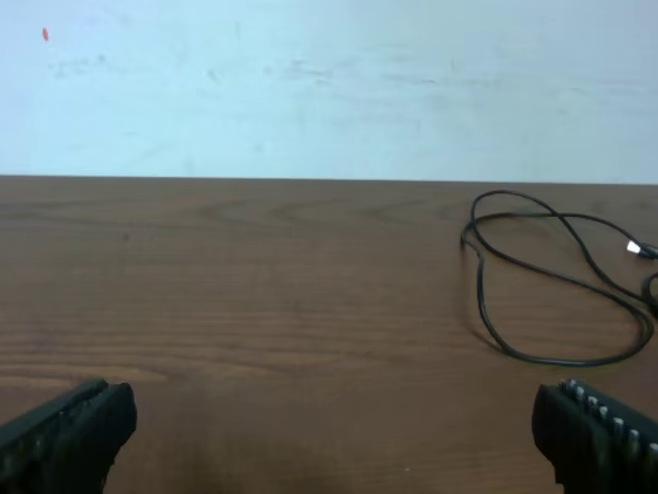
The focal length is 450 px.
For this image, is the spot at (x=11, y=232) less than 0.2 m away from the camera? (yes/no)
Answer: no
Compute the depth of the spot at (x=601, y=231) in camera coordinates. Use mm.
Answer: It's roughly 560 mm from the lens.
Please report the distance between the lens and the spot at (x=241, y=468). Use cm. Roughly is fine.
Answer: Roughly 26 cm from the viewpoint.
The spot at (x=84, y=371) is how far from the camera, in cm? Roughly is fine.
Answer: 31 cm.
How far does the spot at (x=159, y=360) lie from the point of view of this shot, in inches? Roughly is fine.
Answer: I'd say 13 in.
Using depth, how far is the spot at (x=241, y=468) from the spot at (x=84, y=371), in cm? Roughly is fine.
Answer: Close to 13 cm.
